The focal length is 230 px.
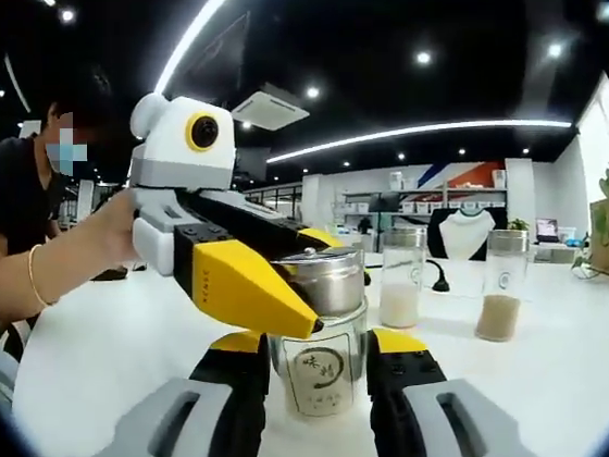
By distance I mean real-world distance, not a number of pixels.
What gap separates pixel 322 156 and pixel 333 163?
393 millimetres

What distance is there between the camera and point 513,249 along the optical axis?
0.160 meters

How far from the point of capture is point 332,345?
84 millimetres

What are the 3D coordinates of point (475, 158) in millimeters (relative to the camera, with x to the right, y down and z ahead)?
(3743, -1563, 3842)

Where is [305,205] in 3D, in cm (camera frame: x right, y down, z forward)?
(1.1, -57.2, 559.8)

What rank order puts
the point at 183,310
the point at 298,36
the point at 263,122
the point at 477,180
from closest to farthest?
the point at 183,310 → the point at 298,36 → the point at 263,122 → the point at 477,180

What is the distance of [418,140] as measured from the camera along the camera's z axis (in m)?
4.309

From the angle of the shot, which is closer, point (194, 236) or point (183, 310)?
point (194, 236)

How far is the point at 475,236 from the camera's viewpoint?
84.8 cm

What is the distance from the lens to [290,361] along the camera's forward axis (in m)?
0.089

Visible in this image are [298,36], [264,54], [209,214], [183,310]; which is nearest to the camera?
[209,214]

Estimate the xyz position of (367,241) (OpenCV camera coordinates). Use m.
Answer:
(1.159, 0.233, 4.154)

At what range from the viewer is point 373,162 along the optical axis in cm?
525.9

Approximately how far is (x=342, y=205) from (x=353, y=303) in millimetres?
5545

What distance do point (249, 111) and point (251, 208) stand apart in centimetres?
339.9

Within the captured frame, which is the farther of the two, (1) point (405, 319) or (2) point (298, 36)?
(2) point (298, 36)

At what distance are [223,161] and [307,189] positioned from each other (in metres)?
5.519

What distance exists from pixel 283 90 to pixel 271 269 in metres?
3.321

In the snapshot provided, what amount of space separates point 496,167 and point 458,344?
5383 mm

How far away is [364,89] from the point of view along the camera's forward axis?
2.801m

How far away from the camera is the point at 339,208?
5.544 m

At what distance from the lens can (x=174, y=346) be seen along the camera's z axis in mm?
175

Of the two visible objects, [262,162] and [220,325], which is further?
[262,162]
